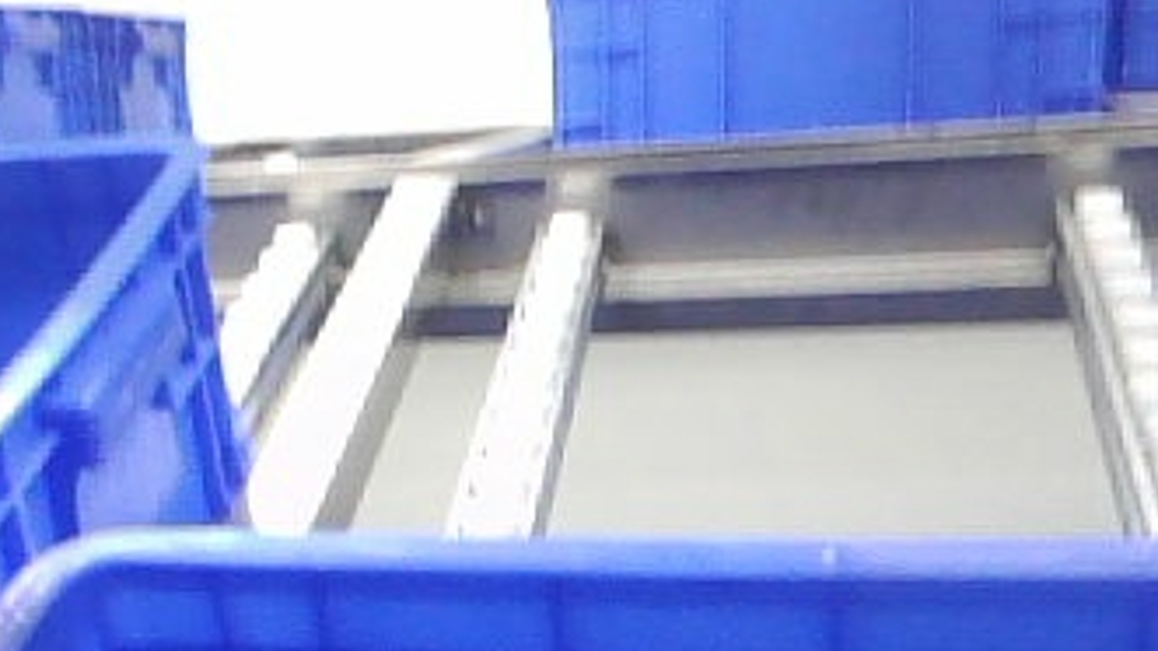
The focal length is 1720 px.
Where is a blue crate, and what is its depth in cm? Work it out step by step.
Pixel: (932, 19)
Edge pixels: (554, 48), (1105, 6)
Size in the image = √((1105 - 554)² + (48 - 6)²) = 553 px
True size ≈ 42.1 cm
Distance = focal length · true size / size in the image = 1720 · 42.1 / 553 = 130.9 cm
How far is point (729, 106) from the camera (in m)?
1.42
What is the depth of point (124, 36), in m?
1.85
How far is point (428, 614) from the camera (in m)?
0.46
